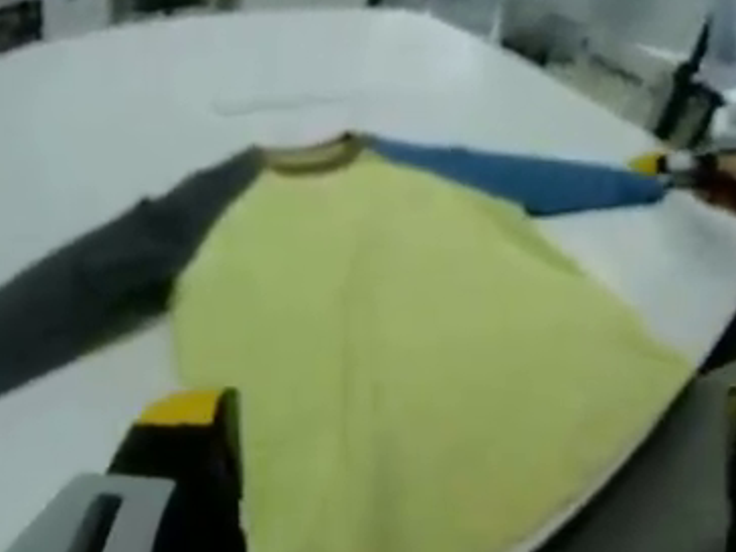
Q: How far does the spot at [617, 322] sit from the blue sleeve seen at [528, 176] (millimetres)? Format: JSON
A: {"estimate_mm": 232}
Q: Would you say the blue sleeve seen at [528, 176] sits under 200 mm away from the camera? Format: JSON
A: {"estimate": false}
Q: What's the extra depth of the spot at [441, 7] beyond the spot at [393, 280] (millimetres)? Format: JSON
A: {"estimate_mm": 1626}
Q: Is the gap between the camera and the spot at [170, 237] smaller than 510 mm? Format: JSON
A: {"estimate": true}
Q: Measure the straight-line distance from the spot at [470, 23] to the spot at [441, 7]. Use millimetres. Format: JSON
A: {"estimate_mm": 230}
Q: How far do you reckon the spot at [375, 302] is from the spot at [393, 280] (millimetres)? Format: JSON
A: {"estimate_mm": 29}
